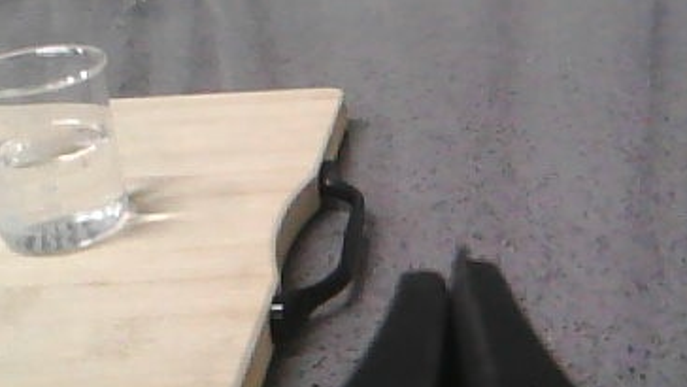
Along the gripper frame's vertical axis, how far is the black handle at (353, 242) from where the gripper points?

Move 0.10 m down.

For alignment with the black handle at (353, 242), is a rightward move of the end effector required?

no

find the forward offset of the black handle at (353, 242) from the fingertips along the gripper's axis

Around 0.19 m to go.

